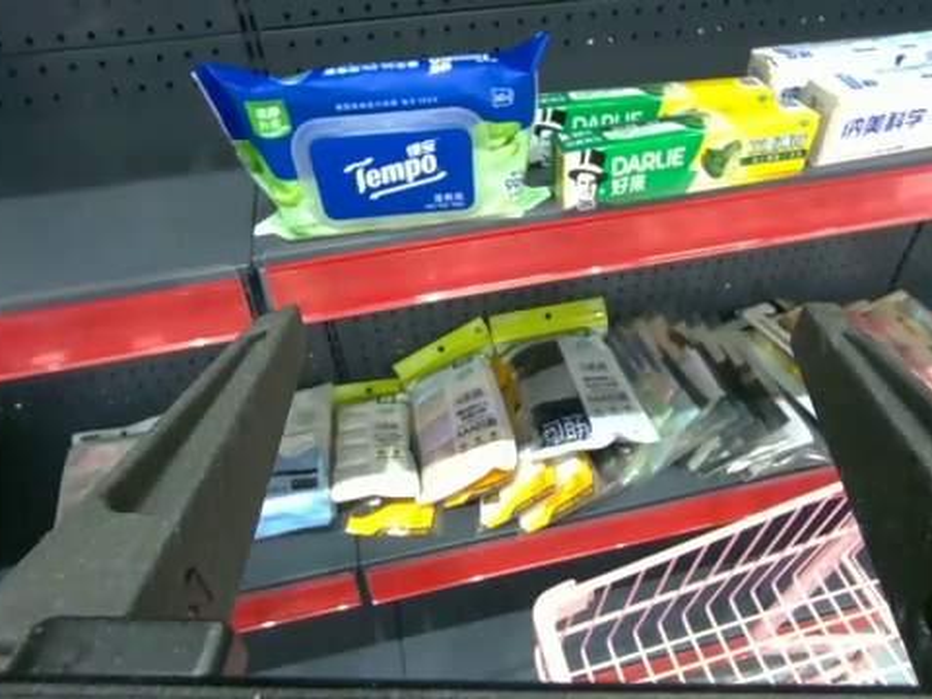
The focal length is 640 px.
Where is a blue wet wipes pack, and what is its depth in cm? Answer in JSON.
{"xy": [395, 144], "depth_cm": 38.1}
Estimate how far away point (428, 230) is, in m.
0.426
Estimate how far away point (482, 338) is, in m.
0.848
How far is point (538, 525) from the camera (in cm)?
81.2
